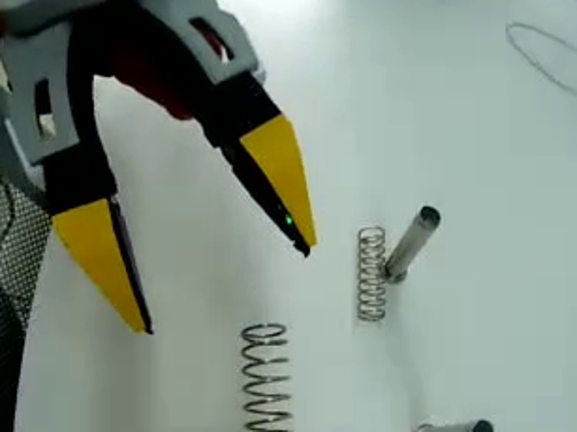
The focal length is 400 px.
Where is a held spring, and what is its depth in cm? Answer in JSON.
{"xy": [265, 387], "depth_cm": 18.9}
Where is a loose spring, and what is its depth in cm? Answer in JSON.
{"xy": [373, 271], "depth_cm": 21.8}
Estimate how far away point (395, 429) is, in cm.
18.0
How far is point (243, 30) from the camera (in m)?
0.139
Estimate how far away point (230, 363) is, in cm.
19.3
